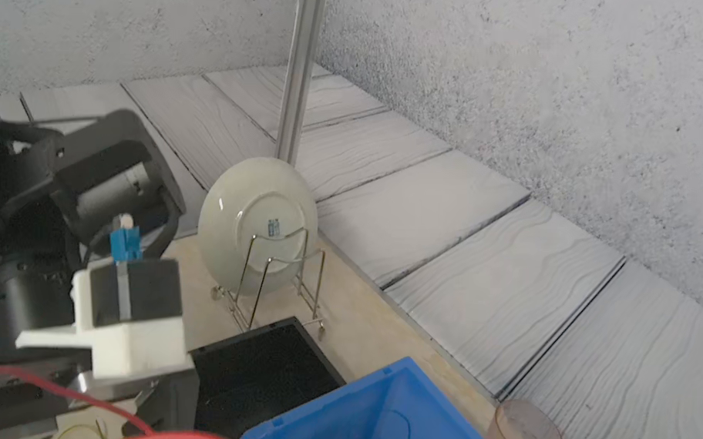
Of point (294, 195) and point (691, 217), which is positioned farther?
point (294, 195)

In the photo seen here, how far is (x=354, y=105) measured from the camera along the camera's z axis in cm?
79.9

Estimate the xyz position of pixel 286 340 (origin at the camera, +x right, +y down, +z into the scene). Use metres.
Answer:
(-0.079, 0.131, 0.605)

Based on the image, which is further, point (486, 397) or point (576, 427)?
point (486, 397)

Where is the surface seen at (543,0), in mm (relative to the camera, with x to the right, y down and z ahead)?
(202, -220, 569)

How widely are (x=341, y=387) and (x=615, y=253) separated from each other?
319mm

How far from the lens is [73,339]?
23.7 cm

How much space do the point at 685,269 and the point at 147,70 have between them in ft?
2.176

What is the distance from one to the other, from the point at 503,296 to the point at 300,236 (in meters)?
0.268

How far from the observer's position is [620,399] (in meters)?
0.600

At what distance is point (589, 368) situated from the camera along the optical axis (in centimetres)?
61.9

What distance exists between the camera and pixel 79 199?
27.7cm

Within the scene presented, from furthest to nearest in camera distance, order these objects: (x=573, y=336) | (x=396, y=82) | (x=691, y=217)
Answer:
(x=396, y=82) → (x=573, y=336) → (x=691, y=217)

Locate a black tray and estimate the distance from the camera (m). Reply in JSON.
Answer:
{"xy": [259, 373], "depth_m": 0.608}

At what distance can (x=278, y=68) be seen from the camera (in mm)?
836

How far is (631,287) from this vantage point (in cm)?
56.8

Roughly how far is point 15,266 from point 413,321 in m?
0.596

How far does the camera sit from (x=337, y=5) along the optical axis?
0.783 m
